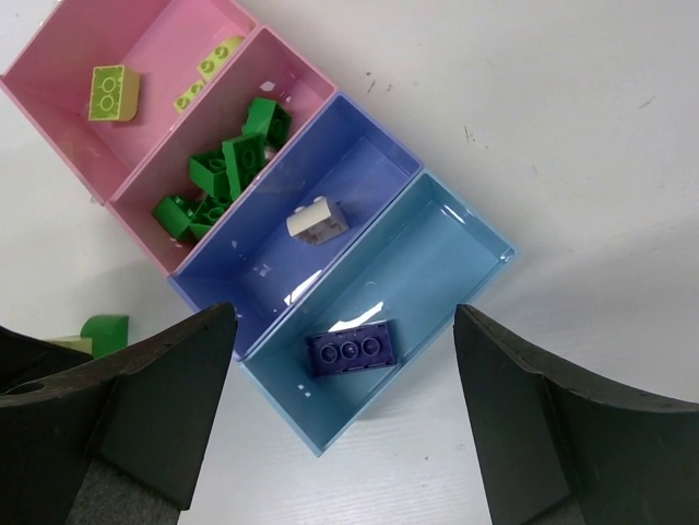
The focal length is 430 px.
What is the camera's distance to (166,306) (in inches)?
14.24

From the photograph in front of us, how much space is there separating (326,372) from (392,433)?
0.07m

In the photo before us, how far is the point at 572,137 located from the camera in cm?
30.4

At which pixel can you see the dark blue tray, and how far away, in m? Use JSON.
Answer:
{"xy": [360, 175], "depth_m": 0.331}

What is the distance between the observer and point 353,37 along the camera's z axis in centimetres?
34.5

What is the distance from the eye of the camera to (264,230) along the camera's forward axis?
32.6 centimetres

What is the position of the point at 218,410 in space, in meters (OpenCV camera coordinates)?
(-0.113, 0.122, 0.344)

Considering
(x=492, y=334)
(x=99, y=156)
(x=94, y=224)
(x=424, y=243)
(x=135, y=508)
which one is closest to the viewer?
(x=135, y=508)

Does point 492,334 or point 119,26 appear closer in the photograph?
point 492,334

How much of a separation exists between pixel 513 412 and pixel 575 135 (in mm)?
274

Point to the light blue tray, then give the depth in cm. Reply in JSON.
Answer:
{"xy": [459, 256], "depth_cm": 31.0}

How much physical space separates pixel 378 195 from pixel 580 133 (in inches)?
5.93

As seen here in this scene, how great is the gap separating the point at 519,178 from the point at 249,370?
227 millimetres

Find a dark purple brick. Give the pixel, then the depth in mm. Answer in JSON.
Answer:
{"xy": [352, 352], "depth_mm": 313}

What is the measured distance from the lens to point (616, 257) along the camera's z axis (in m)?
0.29

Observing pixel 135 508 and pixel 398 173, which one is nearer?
pixel 135 508

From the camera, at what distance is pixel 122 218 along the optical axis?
0.29 metres

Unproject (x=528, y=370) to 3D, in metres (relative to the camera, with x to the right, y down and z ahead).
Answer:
(0.034, 0.023, 0.087)

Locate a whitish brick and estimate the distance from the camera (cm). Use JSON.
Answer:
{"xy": [317, 221], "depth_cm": 28.5}

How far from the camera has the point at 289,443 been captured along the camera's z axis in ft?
1.08

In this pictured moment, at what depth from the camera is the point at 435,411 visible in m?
0.31
